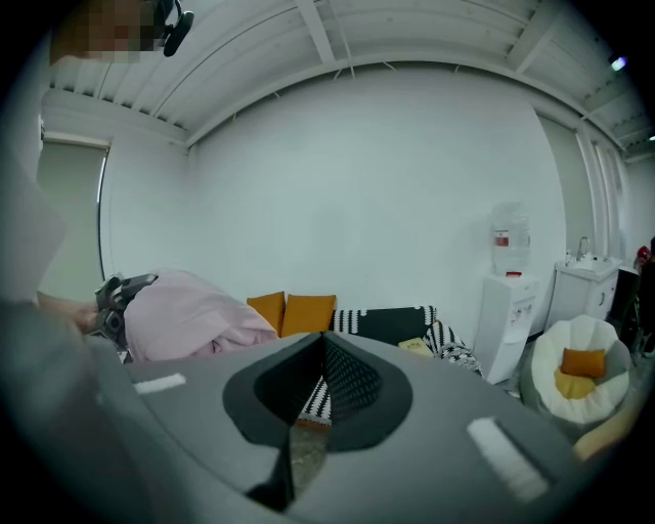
**How far away does the point at (262, 280) sit from the point where this was shot? No need to be exact. Use a full sentence.**
Along the camera's viewing axis, the point at (262, 280) is 5 ft out.

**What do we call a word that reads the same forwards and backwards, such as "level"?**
A palindrome

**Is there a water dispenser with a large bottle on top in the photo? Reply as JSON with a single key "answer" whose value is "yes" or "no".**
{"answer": "yes"}

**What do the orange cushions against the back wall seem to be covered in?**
Fabric

**Estimate how far from the lens the spot @ (394, 322) is. No need to be exact. Use a full sentence.**
The z-distance from the camera to the spot @ (394, 322) is 4 ft.

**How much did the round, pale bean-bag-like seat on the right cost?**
Can't tell from the photo

**What's the distance from my viewpoint to the point at (407, 291)? No need to be exact. Use a full sentence.**
The depth of the point at (407, 291) is 4 ft.

